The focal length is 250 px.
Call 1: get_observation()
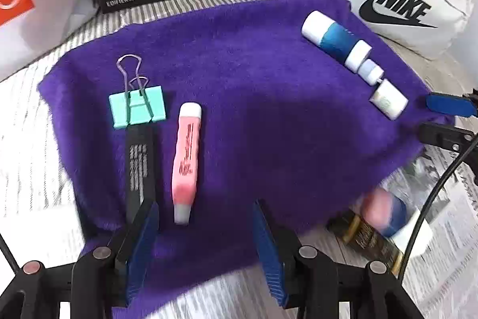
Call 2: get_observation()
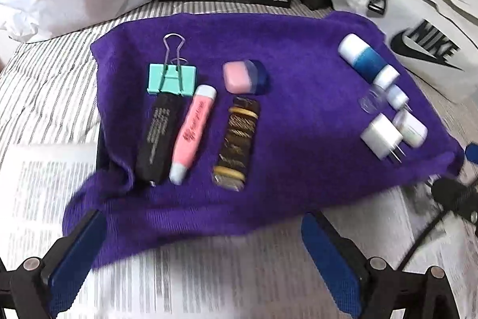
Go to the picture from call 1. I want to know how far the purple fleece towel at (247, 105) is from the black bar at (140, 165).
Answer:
9.7cm.
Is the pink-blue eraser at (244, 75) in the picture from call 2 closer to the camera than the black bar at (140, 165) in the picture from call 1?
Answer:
No.
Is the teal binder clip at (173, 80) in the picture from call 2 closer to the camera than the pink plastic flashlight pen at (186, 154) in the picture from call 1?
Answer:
No.
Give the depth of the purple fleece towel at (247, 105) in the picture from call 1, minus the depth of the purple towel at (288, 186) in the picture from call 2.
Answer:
2.6cm.
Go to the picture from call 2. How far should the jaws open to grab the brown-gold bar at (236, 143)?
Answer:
2.2cm.
